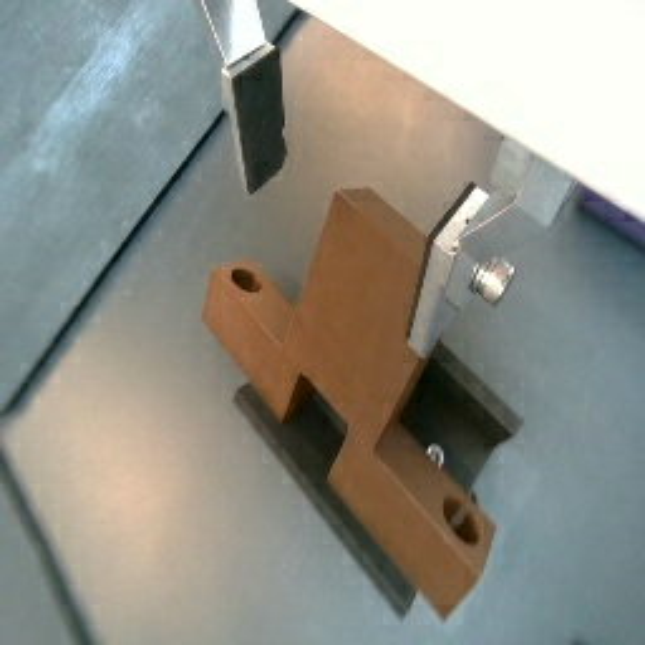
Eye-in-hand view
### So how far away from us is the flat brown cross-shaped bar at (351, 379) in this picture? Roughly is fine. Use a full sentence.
In this image, the depth of the flat brown cross-shaped bar at (351, 379) is roughly 184 millimetres.

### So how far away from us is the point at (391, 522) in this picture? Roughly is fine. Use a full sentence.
In this image, the depth of the point at (391, 522) is roughly 185 millimetres.

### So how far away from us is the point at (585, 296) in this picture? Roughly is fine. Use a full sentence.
In this image, the depth of the point at (585, 296) is roughly 229 millimetres.

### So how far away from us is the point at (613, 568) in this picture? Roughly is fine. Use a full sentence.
In this image, the depth of the point at (613, 568) is roughly 196 millimetres.

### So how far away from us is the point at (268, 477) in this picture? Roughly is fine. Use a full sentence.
In this image, the depth of the point at (268, 477) is roughly 242 millimetres.

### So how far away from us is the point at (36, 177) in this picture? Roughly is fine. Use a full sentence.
In this image, the depth of the point at (36, 177) is roughly 272 millimetres.

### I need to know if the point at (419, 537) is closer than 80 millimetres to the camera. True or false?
false

